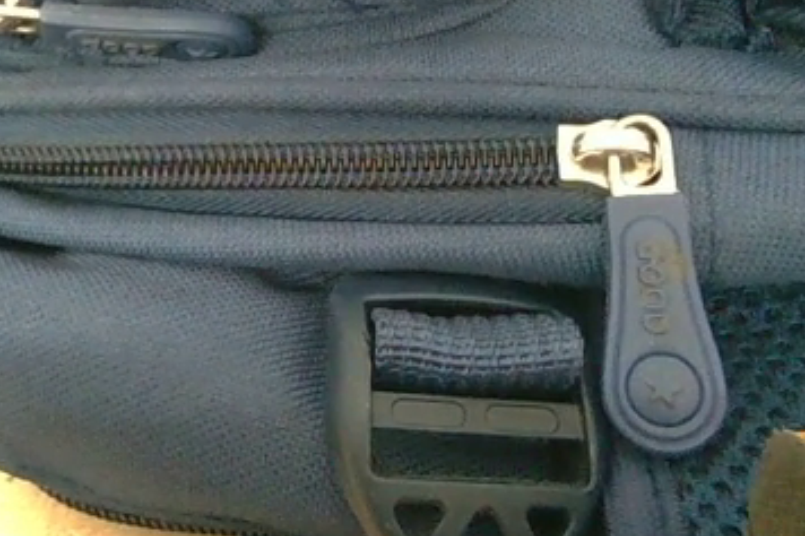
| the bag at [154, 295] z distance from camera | 4.9 inches |
